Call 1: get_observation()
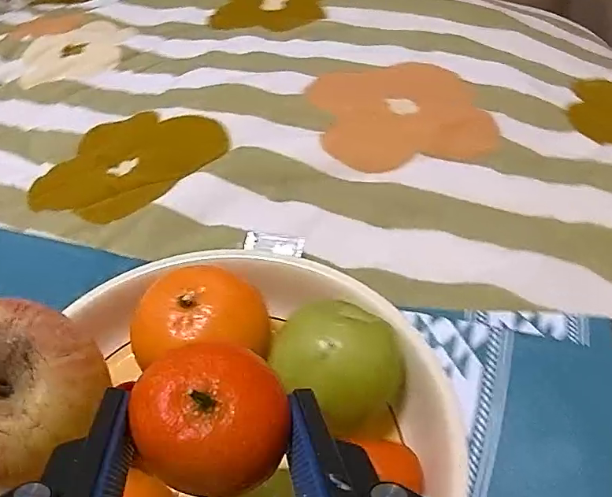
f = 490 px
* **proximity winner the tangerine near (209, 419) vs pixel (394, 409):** The tangerine near (209, 419)
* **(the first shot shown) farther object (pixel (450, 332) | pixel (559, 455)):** Pixel (450, 332)
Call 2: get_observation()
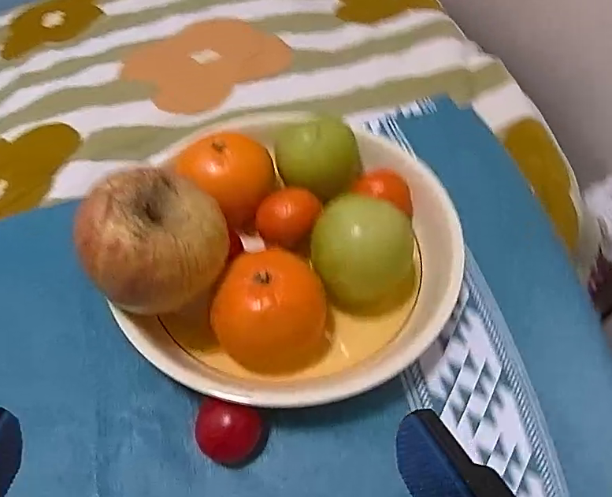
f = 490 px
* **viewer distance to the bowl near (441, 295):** 23.8 cm
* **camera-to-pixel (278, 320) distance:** 21.5 cm
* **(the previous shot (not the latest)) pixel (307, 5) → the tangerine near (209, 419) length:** 98.4 cm
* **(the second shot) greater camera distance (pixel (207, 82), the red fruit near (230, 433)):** Pixel (207, 82)
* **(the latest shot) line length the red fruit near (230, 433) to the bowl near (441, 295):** 12.3 cm
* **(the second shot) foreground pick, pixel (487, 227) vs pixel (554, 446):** Pixel (554, 446)
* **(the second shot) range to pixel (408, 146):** 34.6 cm
